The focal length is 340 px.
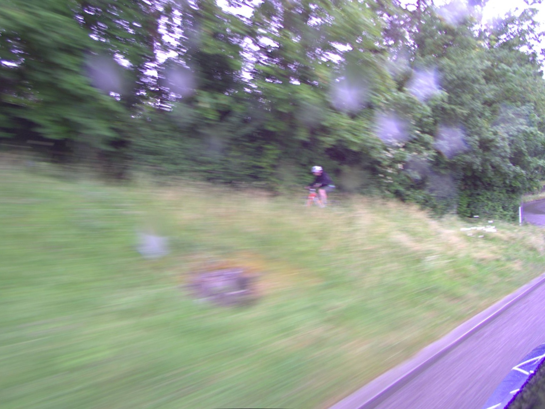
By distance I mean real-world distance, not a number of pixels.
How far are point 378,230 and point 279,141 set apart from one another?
5783mm

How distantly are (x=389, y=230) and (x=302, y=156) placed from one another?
5.12 meters

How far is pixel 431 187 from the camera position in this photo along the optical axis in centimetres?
1637

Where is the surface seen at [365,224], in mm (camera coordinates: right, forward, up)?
(2154, 8004, -454)

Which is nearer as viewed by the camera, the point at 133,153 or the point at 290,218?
the point at 290,218

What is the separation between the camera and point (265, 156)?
1127cm

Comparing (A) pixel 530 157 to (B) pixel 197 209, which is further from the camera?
(A) pixel 530 157

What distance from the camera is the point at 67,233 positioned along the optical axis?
4440mm

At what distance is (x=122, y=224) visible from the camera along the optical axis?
504 cm

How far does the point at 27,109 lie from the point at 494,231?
13064mm

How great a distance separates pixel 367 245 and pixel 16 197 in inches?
237

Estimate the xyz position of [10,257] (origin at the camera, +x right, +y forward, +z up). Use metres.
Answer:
(-2.94, 3.63, -0.57)

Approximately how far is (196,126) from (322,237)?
5506mm

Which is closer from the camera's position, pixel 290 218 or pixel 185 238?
pixel 185 238

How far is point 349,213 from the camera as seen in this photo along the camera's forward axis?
866 centimetres

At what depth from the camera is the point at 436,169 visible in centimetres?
1599

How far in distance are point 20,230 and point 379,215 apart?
710 cm

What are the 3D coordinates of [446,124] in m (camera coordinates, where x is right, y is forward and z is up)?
(9.01, 18.11, 4.01)

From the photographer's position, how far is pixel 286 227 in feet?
22.5

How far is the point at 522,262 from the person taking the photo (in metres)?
7.76

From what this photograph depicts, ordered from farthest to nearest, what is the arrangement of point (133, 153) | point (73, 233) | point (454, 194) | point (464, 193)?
point (464, 193) > point (454, 194) > point (133, 153) > point (73, 233)

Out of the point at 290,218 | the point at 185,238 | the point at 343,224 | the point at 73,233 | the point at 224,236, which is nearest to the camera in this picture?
the point at 73,233

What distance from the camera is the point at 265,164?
37.5 feet
